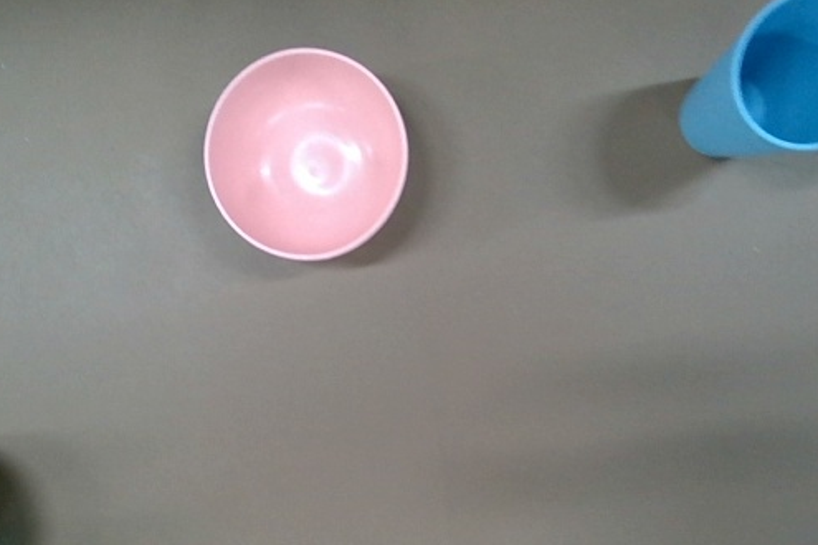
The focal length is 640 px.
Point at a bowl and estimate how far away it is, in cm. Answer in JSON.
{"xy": [304, 144], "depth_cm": 46.4}
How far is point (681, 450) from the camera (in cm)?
47.5
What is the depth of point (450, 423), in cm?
49.2
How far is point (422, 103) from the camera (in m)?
0.461
